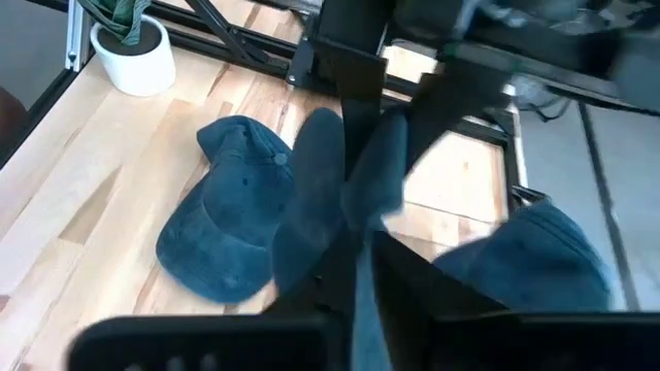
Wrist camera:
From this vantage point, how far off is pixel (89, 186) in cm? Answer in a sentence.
From the viewpoint of this photo, pixel (89, 186) is 43.7 centimetres away.

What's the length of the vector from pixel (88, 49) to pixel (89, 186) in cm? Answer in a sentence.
In the real scene, pixel (88, 49) and pixel (89, 186) are separated by 23.7 centimetres, point to point.

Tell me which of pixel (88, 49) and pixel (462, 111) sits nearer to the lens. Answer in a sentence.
Between pixel (88, 49) and pixel (462, 111), the one closer to the camera is pixel (462, 111).

